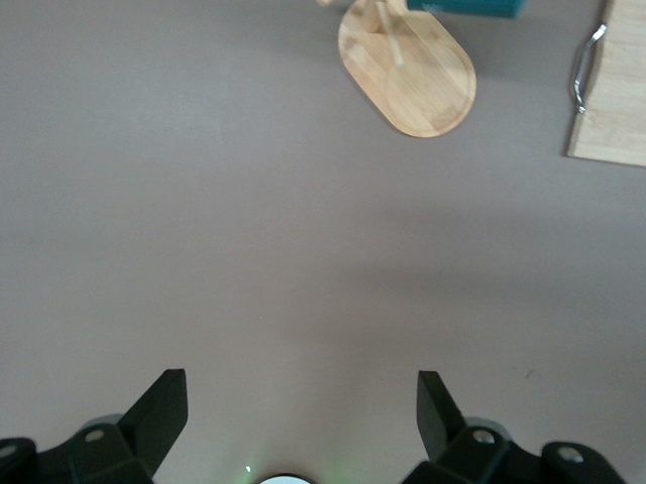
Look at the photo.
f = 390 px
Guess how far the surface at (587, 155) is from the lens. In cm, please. approx. 56.3 cm
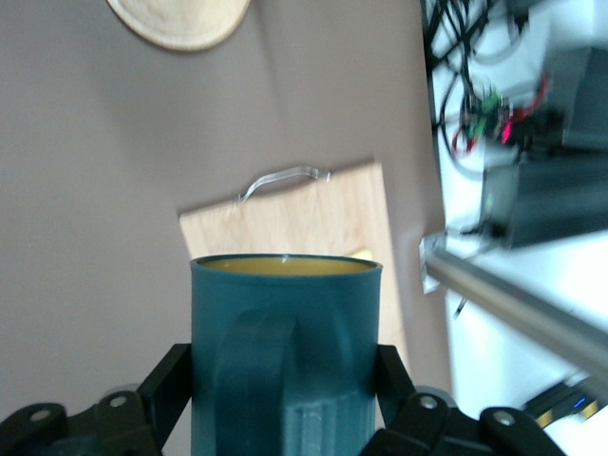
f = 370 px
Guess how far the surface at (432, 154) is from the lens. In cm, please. approx. 47.5 cm
